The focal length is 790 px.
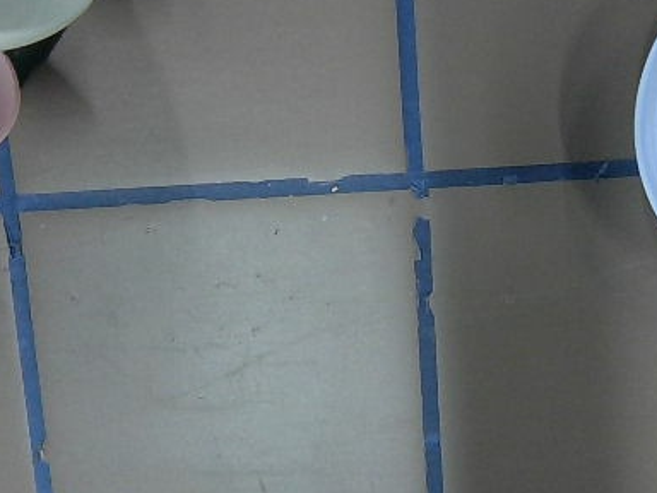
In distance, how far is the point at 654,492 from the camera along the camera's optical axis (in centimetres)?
46.9

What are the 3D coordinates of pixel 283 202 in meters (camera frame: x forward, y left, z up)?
(0.465, 0.026, 0.025)

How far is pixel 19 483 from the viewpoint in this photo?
0.510m

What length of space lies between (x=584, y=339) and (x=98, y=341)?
0.952ft

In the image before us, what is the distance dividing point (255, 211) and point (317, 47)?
0.330 feet

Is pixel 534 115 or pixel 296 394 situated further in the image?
pixel 296 394

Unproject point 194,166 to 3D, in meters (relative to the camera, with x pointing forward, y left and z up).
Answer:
(0.466, 0.078, 0.046)

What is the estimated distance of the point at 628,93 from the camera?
435 millimetres

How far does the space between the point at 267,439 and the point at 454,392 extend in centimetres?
11.7

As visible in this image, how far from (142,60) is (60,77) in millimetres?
49

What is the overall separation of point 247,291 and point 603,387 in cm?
21.9

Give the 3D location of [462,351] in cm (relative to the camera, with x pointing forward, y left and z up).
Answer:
(46.8, -8.0, -6.3)

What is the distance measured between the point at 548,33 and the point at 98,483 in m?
0.381

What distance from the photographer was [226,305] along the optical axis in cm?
47.8

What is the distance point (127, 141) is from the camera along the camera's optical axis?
468mm

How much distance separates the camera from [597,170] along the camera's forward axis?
1.454ft

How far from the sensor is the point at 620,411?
0.464 m

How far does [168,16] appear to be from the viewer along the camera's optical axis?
45.4cm

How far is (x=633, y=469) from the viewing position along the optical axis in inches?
18.44

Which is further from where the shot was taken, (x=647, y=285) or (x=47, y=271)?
(x=47, y=271)

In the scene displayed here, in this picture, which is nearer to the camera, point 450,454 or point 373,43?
point 373,43
